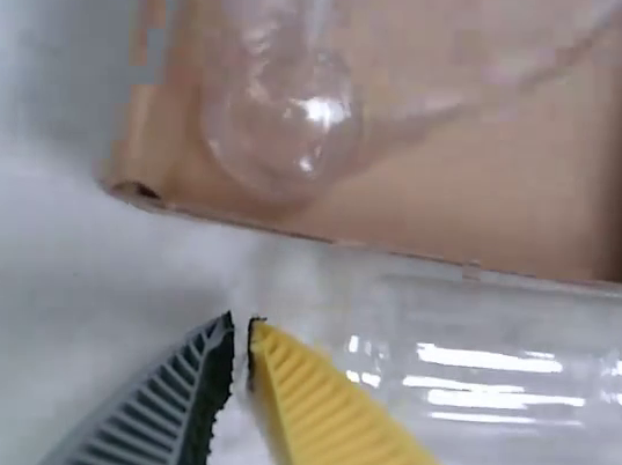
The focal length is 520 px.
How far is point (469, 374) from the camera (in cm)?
15.9
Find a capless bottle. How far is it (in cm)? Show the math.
Position in the image: (485, 367)
Edge pixels: (483, 454), (495, 284)
Span in pixels = sqrt((495 - 483)^2 + (454 - 284)^2) = 170 px
True span ≈ 5.1 cm
Distance = focal length * true span / span in pixels = 520 * 5.1 / 170 = 15.6 cm
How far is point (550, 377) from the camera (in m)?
0.160
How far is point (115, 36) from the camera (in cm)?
14.6
